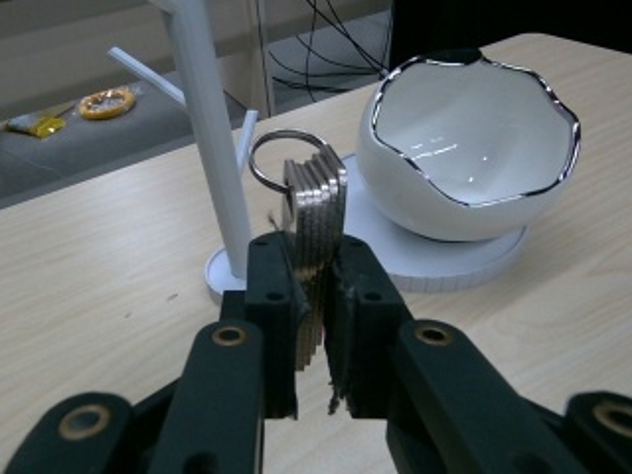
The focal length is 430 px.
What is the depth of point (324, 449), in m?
0.220
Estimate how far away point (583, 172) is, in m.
0.367
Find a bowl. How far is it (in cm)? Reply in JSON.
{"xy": [469, 133], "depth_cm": 32.7}
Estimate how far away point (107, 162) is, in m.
1.807
